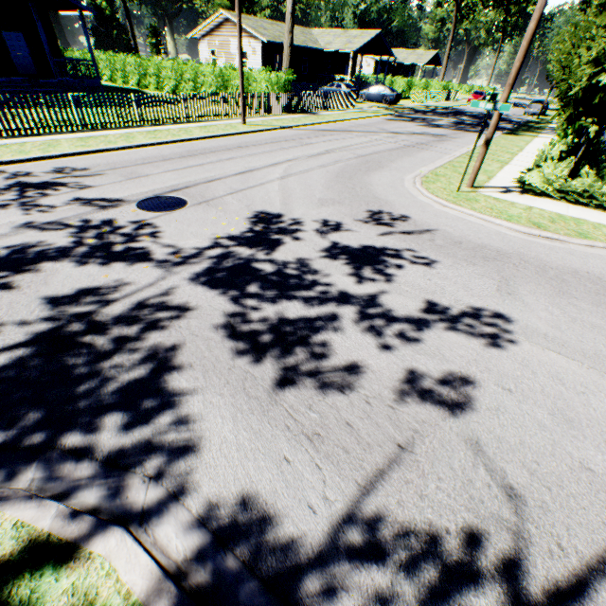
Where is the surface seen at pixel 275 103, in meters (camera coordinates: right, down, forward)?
(-1.83, -13.07, 19.88)

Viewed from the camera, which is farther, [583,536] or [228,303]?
[228,303]

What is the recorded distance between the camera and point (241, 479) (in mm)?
2584

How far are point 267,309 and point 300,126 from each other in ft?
54.8

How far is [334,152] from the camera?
12.8 m

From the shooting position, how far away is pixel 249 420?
9.85 feet

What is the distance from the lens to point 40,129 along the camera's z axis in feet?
37.8

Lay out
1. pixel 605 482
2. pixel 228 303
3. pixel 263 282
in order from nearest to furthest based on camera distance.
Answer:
1. pixel 605 482
2. pixel 228 303
3. pixel 263 282

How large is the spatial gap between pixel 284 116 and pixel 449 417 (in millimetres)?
21281

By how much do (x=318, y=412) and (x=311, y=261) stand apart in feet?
9.92

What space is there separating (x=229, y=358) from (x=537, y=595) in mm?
3229

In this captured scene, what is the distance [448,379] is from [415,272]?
240 centimetres

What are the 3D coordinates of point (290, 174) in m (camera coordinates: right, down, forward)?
(-0.41, -4.13, 9.74)

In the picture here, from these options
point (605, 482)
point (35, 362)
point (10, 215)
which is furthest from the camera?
point (10, 215)

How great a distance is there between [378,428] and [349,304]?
1985 millimetres

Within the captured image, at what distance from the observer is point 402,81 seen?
4578 centimetres

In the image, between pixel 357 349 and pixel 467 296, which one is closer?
pixel 357 349

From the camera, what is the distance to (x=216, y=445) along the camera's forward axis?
9.14 ft

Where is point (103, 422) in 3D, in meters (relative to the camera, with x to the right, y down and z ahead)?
(-1.89, 1.14, 2.88)

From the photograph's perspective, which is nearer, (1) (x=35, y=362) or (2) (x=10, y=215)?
(1) (x=35, y=362)

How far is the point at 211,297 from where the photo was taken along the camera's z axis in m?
4.48

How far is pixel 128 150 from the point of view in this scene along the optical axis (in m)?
10.9

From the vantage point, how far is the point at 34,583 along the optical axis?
193 centimetres
